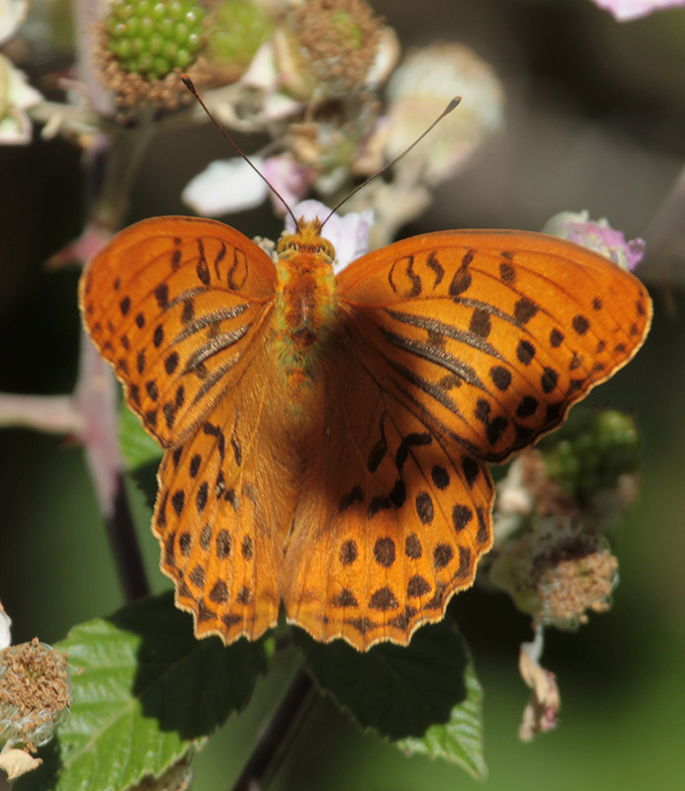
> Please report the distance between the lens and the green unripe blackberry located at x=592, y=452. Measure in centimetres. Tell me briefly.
I'd say 20.4 cm.
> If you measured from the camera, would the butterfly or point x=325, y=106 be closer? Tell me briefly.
The butterfly is in front.
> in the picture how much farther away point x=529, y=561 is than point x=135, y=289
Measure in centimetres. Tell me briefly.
Point x=529, y=561 is 2.6 cm farther back.
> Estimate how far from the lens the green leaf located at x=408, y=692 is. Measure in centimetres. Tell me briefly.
Around 18.7 cm.
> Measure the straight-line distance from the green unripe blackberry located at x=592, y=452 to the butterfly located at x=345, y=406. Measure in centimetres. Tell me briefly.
Approximately 3.8 cm.
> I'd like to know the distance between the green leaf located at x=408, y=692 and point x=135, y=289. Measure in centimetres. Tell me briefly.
Just about 5.7 cm.
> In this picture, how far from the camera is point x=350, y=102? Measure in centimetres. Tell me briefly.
Point x=350, y=102 sits about 21.3 cm away.
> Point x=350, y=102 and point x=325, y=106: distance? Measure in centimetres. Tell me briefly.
About 0.3 cm apart.
